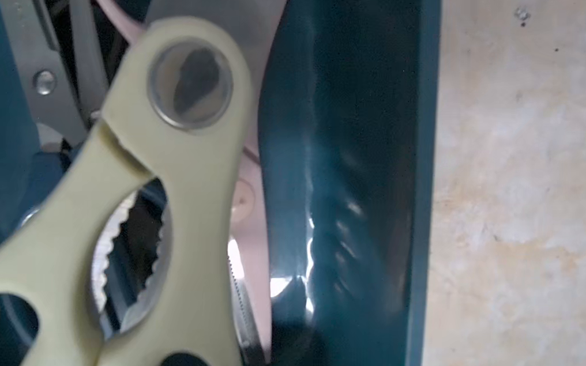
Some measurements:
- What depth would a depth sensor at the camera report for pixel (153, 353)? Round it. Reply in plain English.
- Roughly 8 cm from the viewpoint.
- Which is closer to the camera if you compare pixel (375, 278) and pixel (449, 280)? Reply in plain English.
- It looks like pixel (375, 278) is nearer.
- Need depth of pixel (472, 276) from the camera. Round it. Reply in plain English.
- The camera is 21 cm from pixel (472, 276).
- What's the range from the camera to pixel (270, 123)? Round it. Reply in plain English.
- Close to 16 cm.
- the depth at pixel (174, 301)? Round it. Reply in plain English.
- Maybe 8 cm.
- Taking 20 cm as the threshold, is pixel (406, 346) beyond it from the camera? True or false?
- False.
